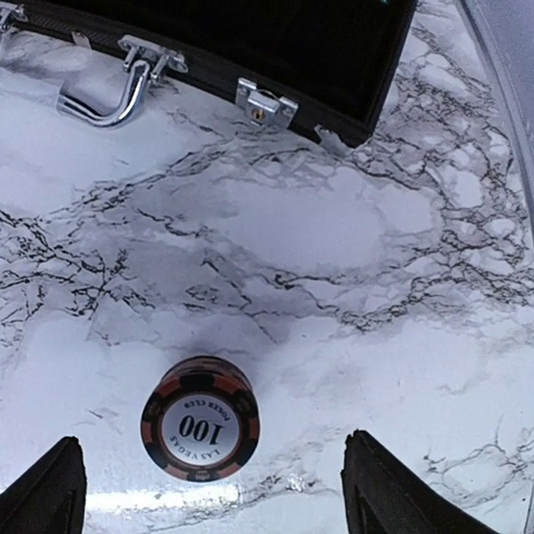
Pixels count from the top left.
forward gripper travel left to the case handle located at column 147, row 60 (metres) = 0.113
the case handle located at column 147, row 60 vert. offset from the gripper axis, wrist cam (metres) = 0.102 up
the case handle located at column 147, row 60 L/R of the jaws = left
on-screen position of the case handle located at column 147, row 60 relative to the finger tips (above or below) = above
